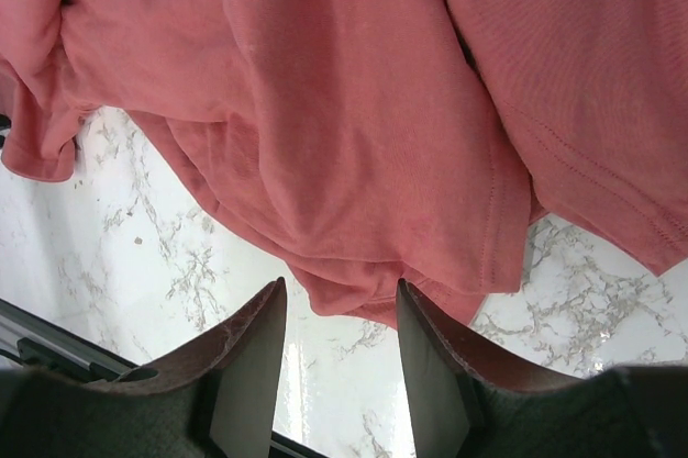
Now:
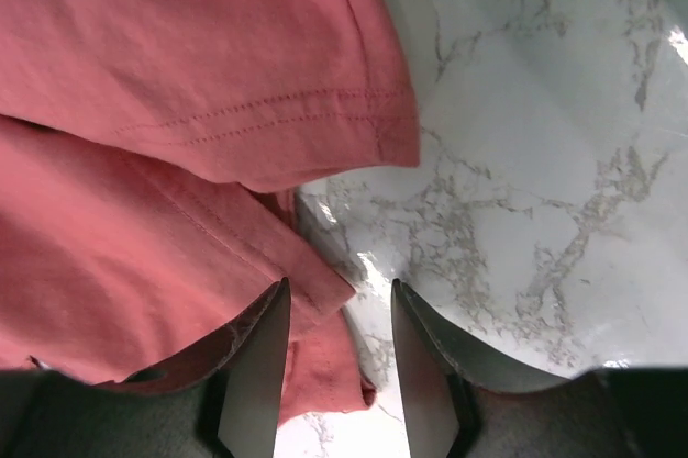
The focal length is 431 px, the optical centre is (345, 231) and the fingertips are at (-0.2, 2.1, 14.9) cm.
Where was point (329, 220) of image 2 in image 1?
[542, 242]
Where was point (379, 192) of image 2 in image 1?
[597, 257]
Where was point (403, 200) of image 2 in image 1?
[605, 272]
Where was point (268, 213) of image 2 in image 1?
[528, 215]
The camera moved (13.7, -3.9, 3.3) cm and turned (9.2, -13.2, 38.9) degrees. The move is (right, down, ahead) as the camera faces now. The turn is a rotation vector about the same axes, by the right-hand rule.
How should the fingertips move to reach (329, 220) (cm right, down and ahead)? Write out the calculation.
Match in image 1: (542, 242)
Lens distortion: small
With the camera's turn undone = (542, 242) rotated by (-9.2, 13.2, -38.9) degrees = (648, 134)
Disparity in x = 648 - 329 = 319 px
Pixels from centre = 648 - 345 = 303 px
Depth = (focal length * move right - pixels from centre * move ahead) / disparity = (431 * 13.7 - 303 * 3.3) / 319 = (5904.7 - 999.9) / 319 = 4904.8 / 319 = 15.4 cm
Right of the camera = (x - centre x) * depth / focal length = (329 - 345) * 15.4 / 431 = -0.6 cm
Down from the camera = (y - centre y) * depth / focal length = (220 - 231) * 15.4 / 431 = -0.4 cm
From the fingertips = (right, down, depth) - fingertips = (-0.6, -0.4, 15.4) - (-0.2, 2.1, 14.9) = (-0.4, -2.5, 0.5) cm
Is that point where the fingertips would close? no
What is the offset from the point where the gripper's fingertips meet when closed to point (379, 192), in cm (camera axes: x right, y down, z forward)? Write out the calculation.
Match in image 1: (597, 257)
Lens distortion: small
With the camera's turn undone = (597, 257) rotated by (-9.2, 13.2, -38.9) degrees = (717, 103)
Disparity in x = 717 - 379 = 338 px
Pixels from centre = 717 - 345 = 372 px
Depth = (focal length * move right - pixels from centre * move ahead) / disparity = (431 * 13.7 - 372 * 3.3) / 338 = (5904.7 - 1227.6) / 338 = 4677.1 / 338 = 13.8 cm
Right of the camera = (x - centre x) * depth / focal length = (379 - 345) * 13.8 / 431 = 1.1 cm
Down from the camera = (y - centre y) * depth / focal length = (192 - 231) * 13.8 / 431 = -1.2 cm
From the fingertips = (right, down, depth) - fingertips = (1.1, -1.2, 13.8) - (-0.2, 2.1, 14.9) = (1.3, -3.3, -1.1) cm
Is that point where the fingertips would close? no
